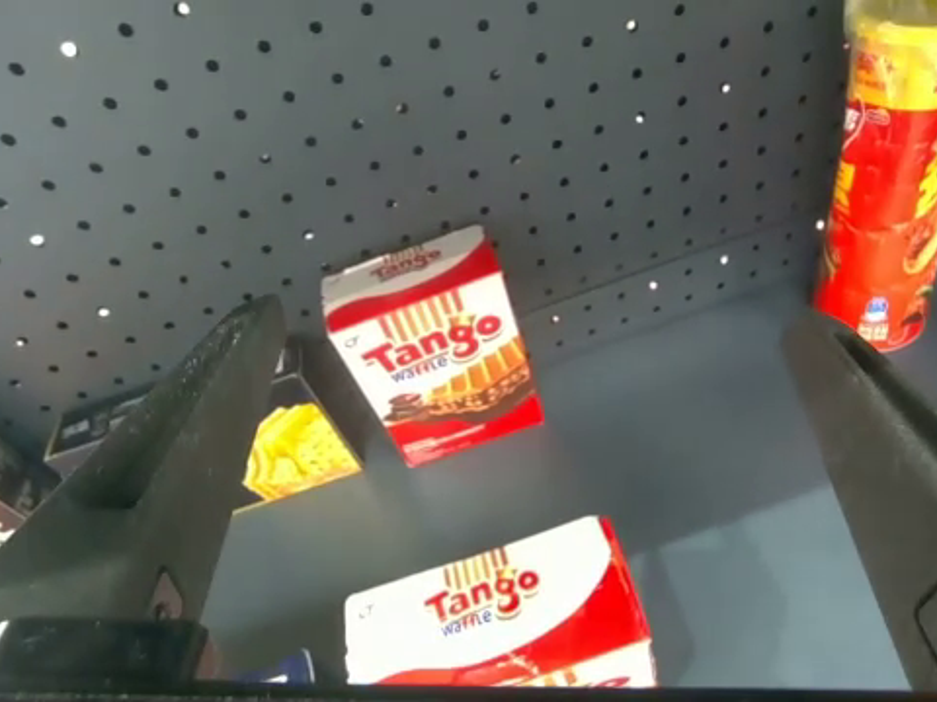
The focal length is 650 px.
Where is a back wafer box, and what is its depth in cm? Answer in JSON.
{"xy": [434, 350], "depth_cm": 36.7}
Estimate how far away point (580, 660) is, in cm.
20.0
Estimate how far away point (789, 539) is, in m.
0.349
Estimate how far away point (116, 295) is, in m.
0.354
